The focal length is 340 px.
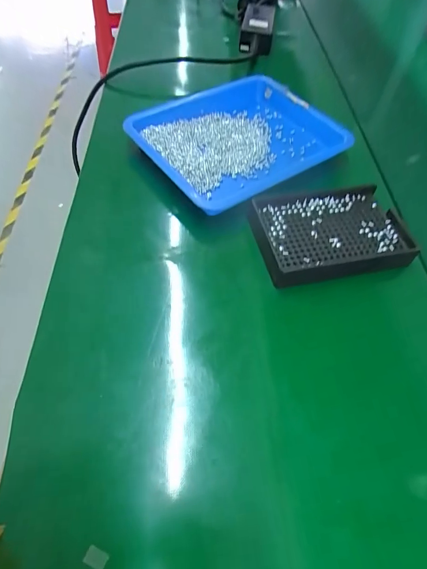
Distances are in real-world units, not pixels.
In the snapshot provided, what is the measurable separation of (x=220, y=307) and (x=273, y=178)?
17.9 cm

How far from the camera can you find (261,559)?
202mm

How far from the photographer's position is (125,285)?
11.42 inches

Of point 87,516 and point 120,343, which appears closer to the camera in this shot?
point 87,516

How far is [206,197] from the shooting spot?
35.8cm

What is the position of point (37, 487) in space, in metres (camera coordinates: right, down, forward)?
(-0.108, 0.124, 0.209)

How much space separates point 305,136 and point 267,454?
0.370 meters

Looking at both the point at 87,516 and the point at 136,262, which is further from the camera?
the point at 136,262

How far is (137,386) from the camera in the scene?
0.809 ft

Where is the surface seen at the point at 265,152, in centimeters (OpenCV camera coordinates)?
(6.1, -15.7, 40.4)

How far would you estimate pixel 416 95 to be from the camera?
819 mm

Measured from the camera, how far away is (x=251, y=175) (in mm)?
383

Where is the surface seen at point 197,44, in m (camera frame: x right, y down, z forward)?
(-0.030, -0.434, 0.617)

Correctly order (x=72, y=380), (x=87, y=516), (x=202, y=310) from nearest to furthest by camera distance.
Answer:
(x=87, y=516)
(x=72, y=380)
(x=202, y=310)

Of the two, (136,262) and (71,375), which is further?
(136,262)

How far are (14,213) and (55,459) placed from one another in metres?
1.487

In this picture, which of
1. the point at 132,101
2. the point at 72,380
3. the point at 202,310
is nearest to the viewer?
the point at 72,380

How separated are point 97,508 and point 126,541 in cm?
2.5

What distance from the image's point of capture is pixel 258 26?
1.859 feet

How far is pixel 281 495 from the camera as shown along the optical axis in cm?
21.9

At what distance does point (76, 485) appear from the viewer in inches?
8.36

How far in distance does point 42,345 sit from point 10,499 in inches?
3.87

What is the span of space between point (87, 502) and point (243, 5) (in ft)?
2.527
